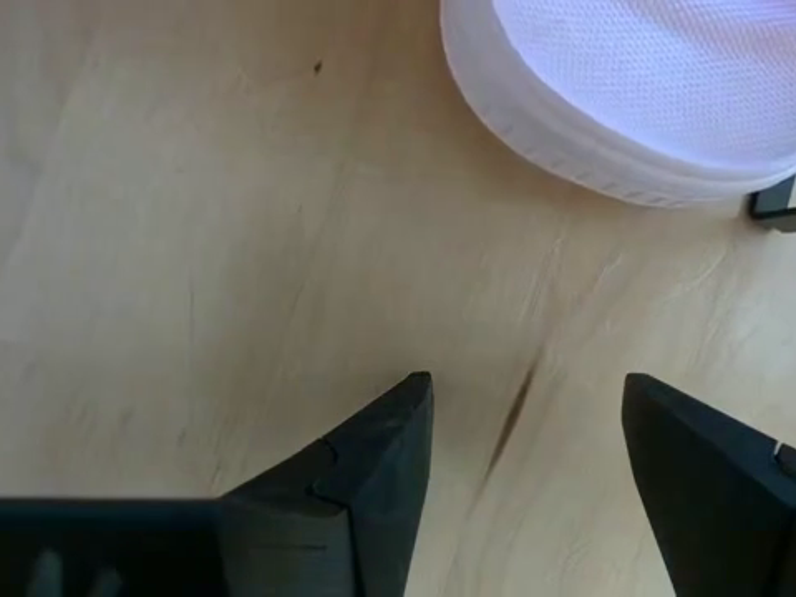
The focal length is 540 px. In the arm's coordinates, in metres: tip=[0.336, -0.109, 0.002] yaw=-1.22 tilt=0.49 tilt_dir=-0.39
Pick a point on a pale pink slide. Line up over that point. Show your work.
Pale pink slide: at (672, 100)
Spot straight below the gripper: (504, 393)
Error right in the image ≈ 0.017 m
Error up in the image ≈ 0.053 m
Image right, in the arm's axes = (cos(yaw), sin(yaw)) = (cos(-1.22), sin(-1.22)) = (0.344, -0.939)
Image up, in the arm's axes = (-sin(yaw), cos(yaw)) = (0.939, 0.344)
Move = error right × image right + error up × image up = 0.017 × (0.344, -0.939) + 0.053 × (0.939, 0.344) = (0.056, 0.002) m
Goal = tip + move = (0.336, -0.109) + (0.056, 0.002) = (0.392, -0.107) m
Distance to move = √(0.056² + 0.002²) = 0.056 m
Lined up before the move (within 0.02 m)? 0.056 ≥ 0.02, so no
